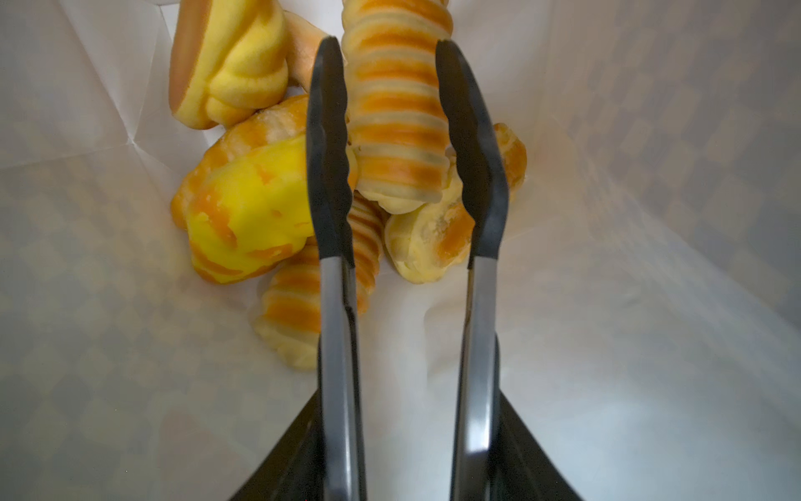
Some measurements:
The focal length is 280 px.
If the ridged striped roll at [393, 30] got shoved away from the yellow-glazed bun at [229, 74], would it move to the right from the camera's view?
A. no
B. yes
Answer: B
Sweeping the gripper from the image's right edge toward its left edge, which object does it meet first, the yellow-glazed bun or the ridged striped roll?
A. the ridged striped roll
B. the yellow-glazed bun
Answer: A
